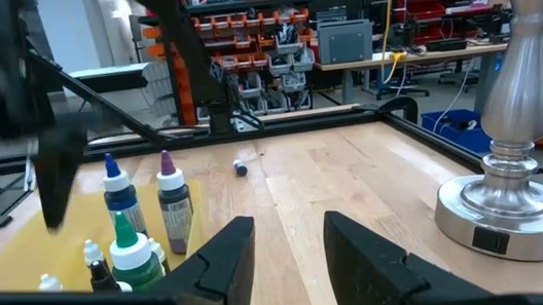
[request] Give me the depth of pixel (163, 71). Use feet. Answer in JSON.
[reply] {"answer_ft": 8.9}
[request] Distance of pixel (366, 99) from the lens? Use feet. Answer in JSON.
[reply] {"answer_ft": 11.2}
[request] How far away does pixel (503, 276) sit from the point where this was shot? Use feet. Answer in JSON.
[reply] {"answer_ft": 1.0}
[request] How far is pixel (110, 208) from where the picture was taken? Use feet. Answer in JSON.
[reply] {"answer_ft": 1.2}
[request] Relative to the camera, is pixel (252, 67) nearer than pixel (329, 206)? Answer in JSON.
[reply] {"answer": false}
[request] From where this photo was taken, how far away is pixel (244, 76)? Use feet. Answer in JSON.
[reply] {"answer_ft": 7.6}
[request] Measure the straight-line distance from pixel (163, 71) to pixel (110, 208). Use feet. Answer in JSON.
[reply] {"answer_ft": 8.4}
